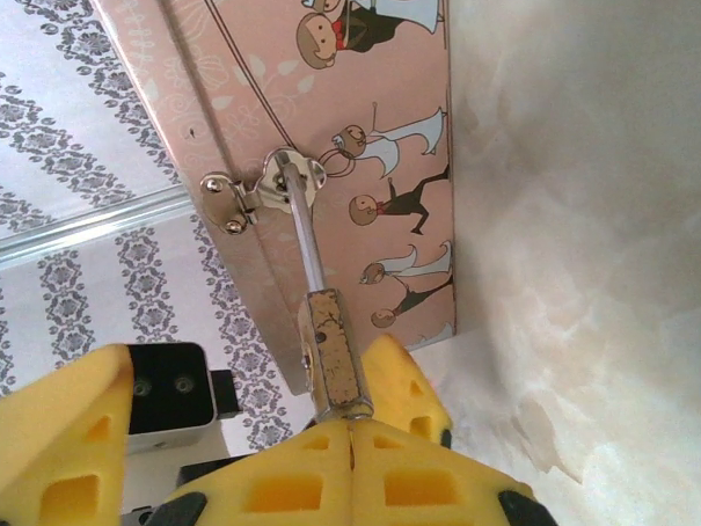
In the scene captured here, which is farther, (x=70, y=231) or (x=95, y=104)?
(x=70, y=231)

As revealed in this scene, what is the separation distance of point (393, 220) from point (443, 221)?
0.81 inches

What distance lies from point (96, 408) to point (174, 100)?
0.075 m

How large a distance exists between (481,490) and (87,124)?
656mm

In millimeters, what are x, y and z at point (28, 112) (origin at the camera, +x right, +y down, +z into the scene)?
(-376, -175, 525)

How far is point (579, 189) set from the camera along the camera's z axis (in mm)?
94

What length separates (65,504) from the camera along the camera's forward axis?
0.094 meters

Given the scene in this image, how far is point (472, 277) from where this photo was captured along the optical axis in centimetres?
17.5

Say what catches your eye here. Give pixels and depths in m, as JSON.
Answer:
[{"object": "pink tin", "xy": [358, 115], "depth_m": 0.133}, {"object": "hasp", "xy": [265, 184], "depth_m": 0.133}, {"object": "padlock", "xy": [333, 341], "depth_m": 0.096}, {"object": "table", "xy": [578, 219], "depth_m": 0.097}]

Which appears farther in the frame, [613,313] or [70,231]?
[70,231]

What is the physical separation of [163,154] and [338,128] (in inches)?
24.85

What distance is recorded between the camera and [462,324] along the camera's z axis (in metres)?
0.208

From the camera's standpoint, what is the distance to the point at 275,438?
2.310 ft

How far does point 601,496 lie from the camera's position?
4.91 inches

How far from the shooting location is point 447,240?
0.579 ft

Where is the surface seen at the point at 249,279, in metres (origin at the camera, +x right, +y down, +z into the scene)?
(-0.035, 0.006, 0.160)

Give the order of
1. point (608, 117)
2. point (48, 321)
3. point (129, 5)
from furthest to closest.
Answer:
point (48, 321) > point (129, 5) > point (608, 117)

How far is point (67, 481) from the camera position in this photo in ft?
0.313
